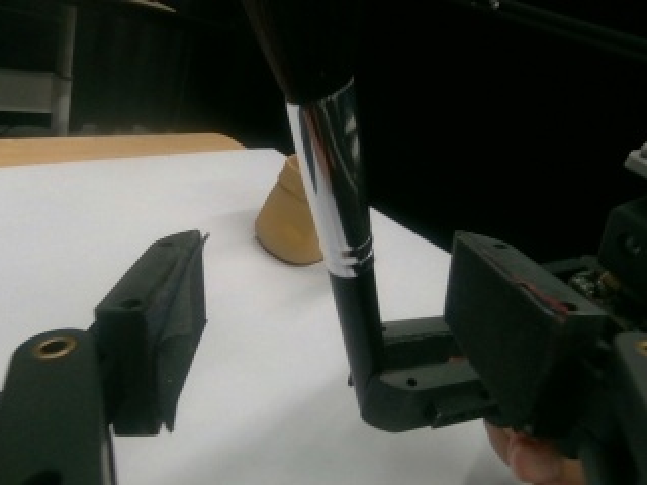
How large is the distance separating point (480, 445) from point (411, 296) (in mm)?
155

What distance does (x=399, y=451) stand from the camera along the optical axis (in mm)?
259

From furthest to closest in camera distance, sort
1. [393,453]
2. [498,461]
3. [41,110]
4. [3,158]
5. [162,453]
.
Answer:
[41,110] > [3,158] > [498,461] > [393,453] > [162,453]

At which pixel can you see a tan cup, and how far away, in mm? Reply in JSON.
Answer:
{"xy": [286, 229], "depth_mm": 372}

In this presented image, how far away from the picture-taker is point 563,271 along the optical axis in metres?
0.194

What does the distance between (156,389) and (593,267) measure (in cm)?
18.8

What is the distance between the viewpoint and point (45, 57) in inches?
58.53

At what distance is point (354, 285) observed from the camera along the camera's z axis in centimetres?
11.0

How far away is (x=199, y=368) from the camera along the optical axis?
0.252 metres

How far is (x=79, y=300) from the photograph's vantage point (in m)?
0.261

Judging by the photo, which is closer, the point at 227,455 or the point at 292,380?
the point at 227,455

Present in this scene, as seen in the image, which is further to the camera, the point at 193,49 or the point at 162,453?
the point at 193,49

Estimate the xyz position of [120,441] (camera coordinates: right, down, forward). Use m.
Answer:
(-0.095, 0.093, 0.197)

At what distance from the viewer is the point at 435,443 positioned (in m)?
0.276

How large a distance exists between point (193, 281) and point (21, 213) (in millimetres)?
299

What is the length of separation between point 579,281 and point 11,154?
47.8cm

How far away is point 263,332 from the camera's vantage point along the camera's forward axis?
0.988ft

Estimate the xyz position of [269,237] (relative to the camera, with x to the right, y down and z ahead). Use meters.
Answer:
(-0.047, -0.004, 0.380)

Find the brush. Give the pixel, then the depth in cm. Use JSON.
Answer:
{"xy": [334, 182], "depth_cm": 9.2}
